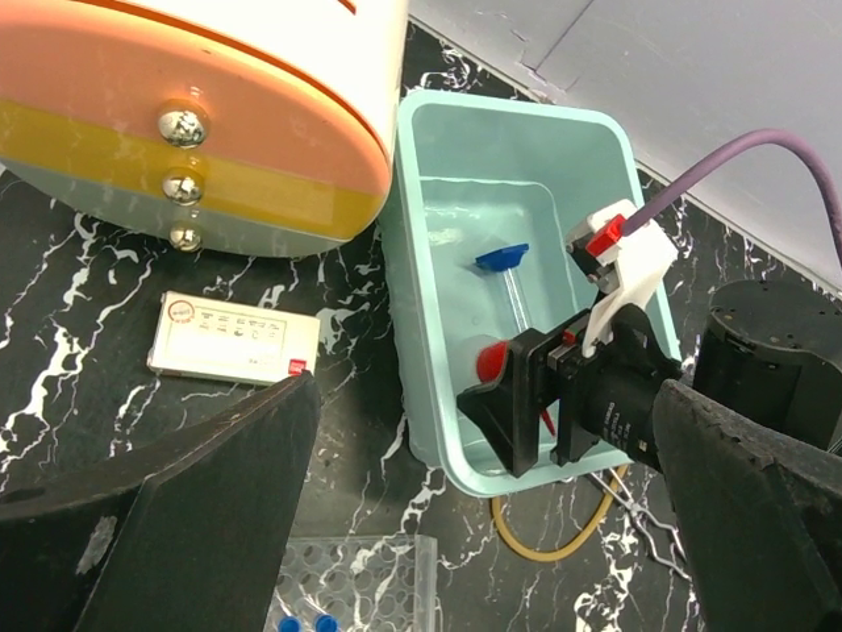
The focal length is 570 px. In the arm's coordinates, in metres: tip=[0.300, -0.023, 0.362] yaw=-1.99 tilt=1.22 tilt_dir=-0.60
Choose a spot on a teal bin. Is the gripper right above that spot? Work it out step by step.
Teal bin: pixel (511, 165)
Going straight down, the gripper lands at: (289, 462)
Error right in the picture ≈ 0.157 m
Error up in the picture ≈ 0.268 m
Picture right, in the arm's axes = (cos(yaw), sin(yaw)) = (cos(-1.99), sin(-1.99)) = (-0.407, -0.913)
Picture up, in the arm's axes = (-sin(yaw), cos(yaw)) = (0.913, -0.407)
Move = error right × picture right + error up × picture up = 0.157 × (-0.407, -0.913) + 0.268 × (0.913, -0.407) = (0.181, -0.252) m
Target = tip + move = (0.300, -0.023) + (0.181, -0.252) = (0.481, -0.275) m
Distance to move = √(0.181² + (-0.252)²) = 0.310 m
Lined up (within 0.02 m)? 0.310 ≥ 0.02, so no
